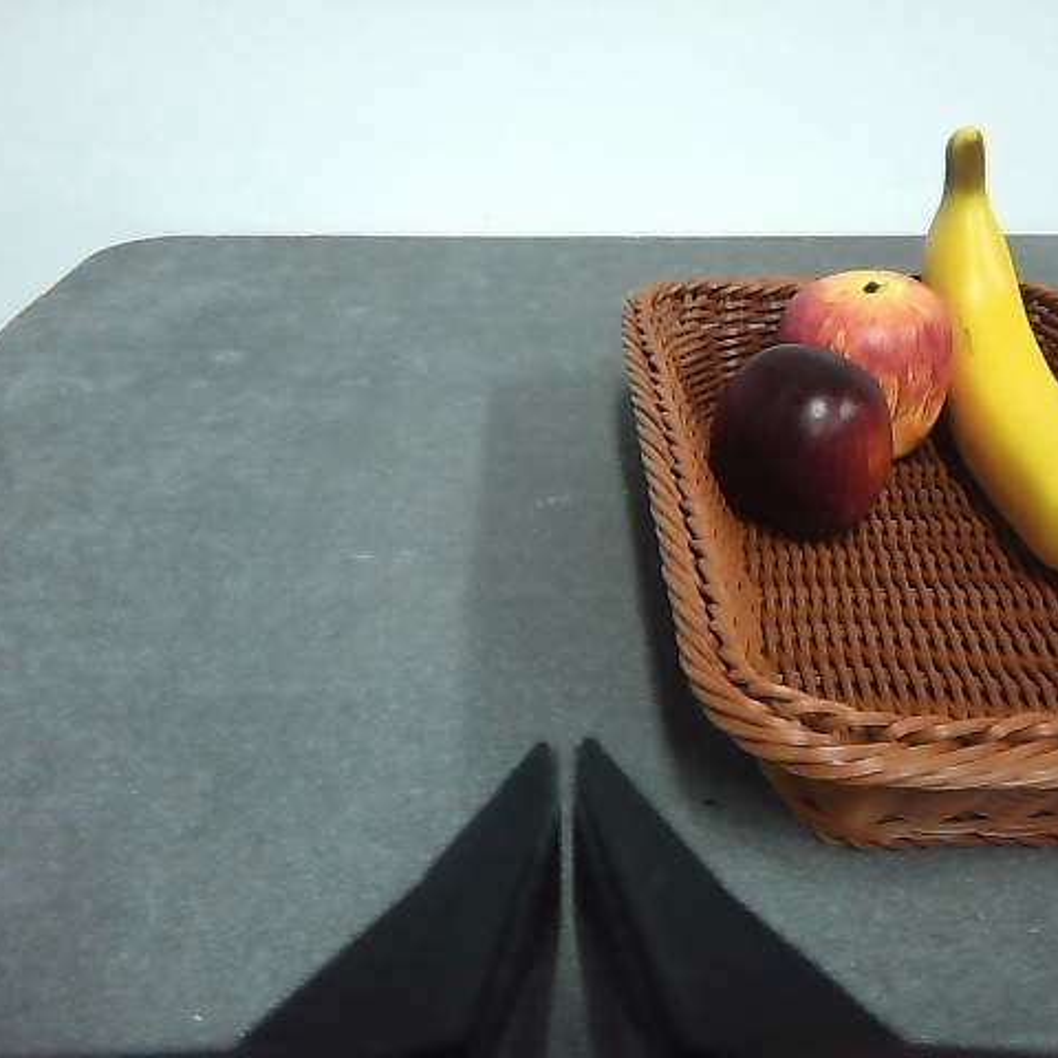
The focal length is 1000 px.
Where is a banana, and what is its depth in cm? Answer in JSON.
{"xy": [1015, 386], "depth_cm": 37.1}
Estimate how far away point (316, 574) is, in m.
0.356
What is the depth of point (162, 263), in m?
0.648
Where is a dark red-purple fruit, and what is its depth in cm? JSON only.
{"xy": [799, 437], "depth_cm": 33.2}
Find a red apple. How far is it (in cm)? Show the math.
Pixel: (871, 340)
Opposite edges: (823, 278), (942, 403)
Size in the image = sqrt((942 - 823)^2 + (403 - 278)^2) = 173 px
Real size ≈ 6.6 cm
Distance = focal length * real size / size in the image = 1000 * 6.6 / 173 = 38.2 cm
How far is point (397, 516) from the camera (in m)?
0.390
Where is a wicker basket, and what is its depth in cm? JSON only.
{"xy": [882, 730], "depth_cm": 20.8}
